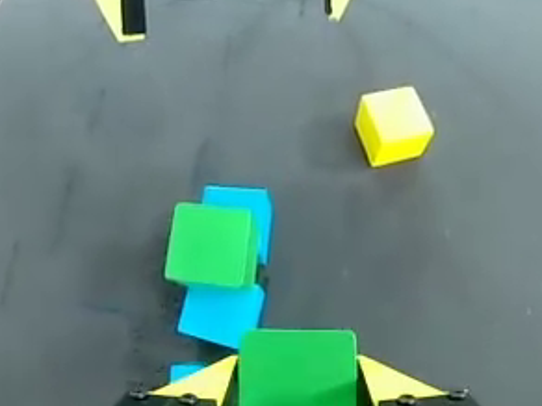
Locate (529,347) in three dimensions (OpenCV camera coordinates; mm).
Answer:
(140, 79, 168)

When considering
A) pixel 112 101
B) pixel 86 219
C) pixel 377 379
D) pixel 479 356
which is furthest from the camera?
pixel 112 101

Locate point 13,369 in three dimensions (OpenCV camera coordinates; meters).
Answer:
(-0.159, 0.100, 0.185)

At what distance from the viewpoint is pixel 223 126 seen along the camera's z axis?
0.750 ft

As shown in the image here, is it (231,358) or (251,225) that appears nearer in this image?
(231,358)

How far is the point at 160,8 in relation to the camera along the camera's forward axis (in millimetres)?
274

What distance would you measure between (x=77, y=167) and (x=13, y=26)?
0.210m

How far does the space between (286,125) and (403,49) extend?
4.00 inches

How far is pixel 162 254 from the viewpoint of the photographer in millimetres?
204

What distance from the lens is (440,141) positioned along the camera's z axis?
0.706 ft

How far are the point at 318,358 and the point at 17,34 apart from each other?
14.89 inches

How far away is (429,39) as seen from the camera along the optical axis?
0.244 m

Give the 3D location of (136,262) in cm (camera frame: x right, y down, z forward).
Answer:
(-7.4, 3.2, 20.4)

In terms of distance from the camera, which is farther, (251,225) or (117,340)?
(117,340)

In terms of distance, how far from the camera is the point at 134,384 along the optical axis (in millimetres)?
180

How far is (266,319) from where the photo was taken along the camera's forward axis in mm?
188

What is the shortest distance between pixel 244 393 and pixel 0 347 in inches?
7.76

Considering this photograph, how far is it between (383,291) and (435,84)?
139 mm

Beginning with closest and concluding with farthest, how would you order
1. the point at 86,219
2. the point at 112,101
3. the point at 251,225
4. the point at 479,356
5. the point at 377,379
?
1. the point at 377,379
2. the point at 251,225
3. the point at 479,356
4. the point at 86,219
5. the point at 112,101

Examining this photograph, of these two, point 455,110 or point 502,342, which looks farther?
point 455,110

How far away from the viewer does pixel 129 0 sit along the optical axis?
0.491ft

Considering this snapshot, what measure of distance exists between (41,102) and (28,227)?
98mm

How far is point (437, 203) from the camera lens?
202mm
